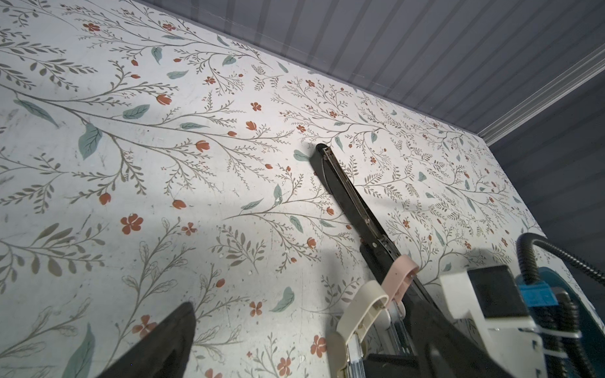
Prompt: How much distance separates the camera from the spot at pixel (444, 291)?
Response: 164 mm.

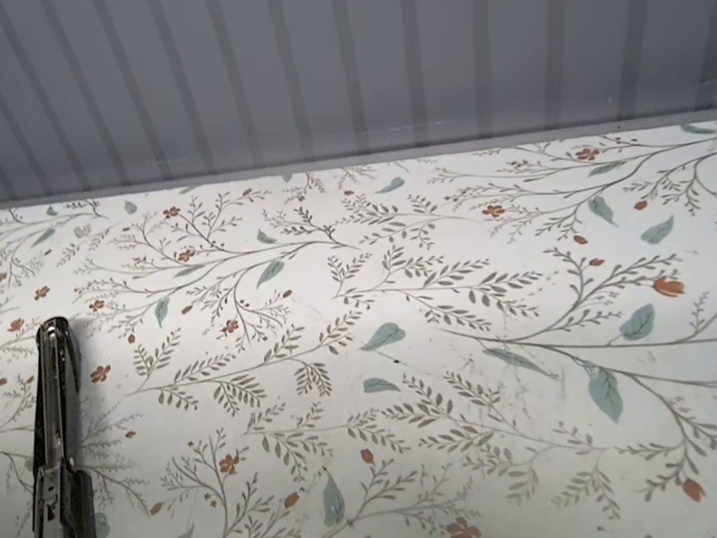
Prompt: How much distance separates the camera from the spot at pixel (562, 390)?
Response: 381 mm.

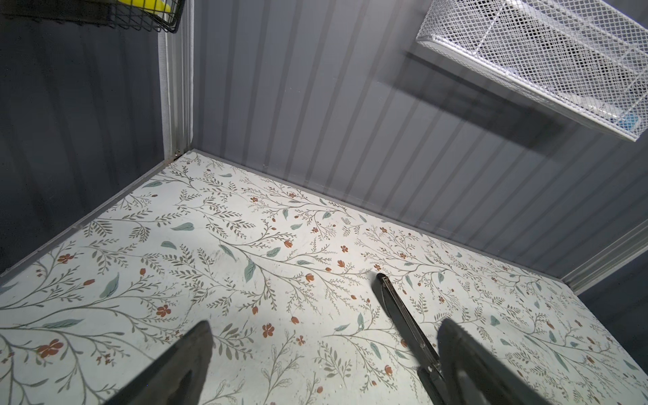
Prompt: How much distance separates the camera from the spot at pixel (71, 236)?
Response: 303 mm.

